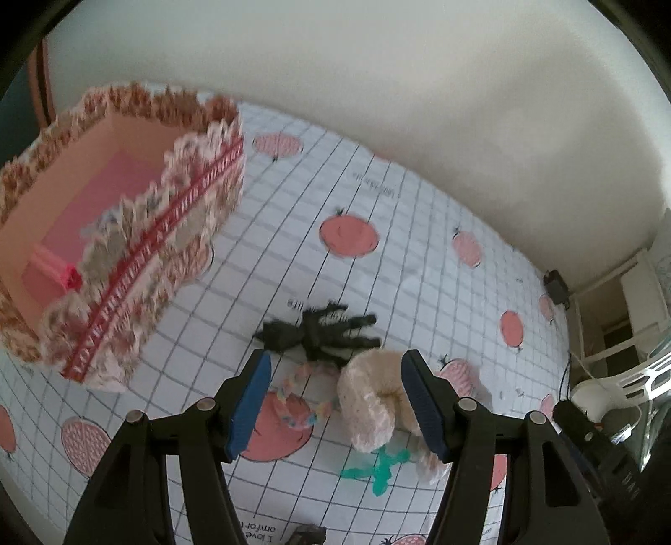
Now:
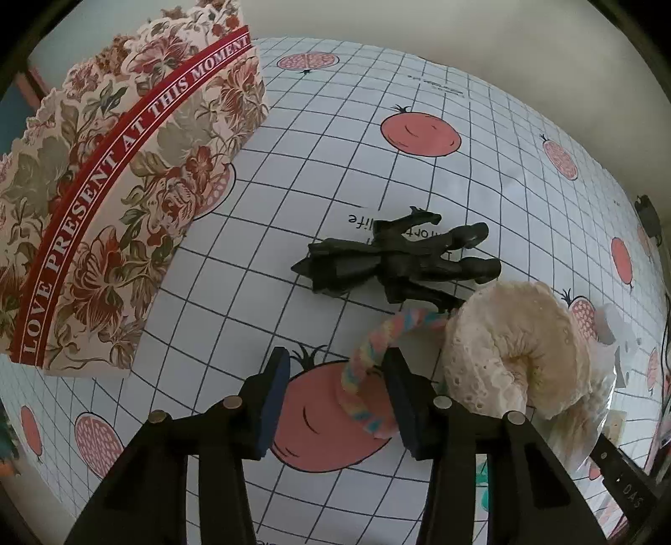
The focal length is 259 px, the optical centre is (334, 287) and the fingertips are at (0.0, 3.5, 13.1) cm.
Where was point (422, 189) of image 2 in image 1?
[339, 284]
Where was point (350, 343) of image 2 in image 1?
[283, 380]
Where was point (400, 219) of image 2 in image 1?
[318, 311]
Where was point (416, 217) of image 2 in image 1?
[329, 309]
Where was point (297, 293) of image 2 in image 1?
[252, 348]
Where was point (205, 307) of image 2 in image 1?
[189, 349]
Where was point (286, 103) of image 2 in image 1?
[254, 193]
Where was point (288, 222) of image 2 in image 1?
[248, 300]
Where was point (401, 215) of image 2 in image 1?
[321, 306]
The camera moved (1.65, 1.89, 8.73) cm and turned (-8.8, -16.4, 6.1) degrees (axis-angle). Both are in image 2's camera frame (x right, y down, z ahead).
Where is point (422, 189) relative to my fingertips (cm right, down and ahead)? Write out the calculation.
Match in image 1: (339, 284)
Lens distortion: too large to triangulate
Depth by eye ≈ 16.1 cm
Right of the camera ≈ 6.0 cm
Down from the camera ≈ -6.7 cm
From the fingertips = (right, down, depth) - fingertips = (6.0, -6.7, 16.1) - (0.0, 3.5, 13.1) = (6.0, -10.2, 3.0) cm
Is that point where the fingertips would close? no
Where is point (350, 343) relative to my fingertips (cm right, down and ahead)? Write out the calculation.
Match in image 1: (283, 380)
Lens distortion: too large to triangulate
Depth by eye ≈ 13.3 cm
Right of the camera = (x - centre x) · depth / focal length = (350 - 334) · 13.3 / 259 = 0.8 cm
Down from the camera = (y - centre y) · depth / focal length = (343 - 287) · 13.3 / 259 = 2.9 cm
From the fingertips = (right, down, depth) - fingertips = (0.8, 2.9, 13.3) - (0.0, 3.5, 13.1) = (0.8, -0.6, 0.2) cm
Is that point where the fingertips would close? yes
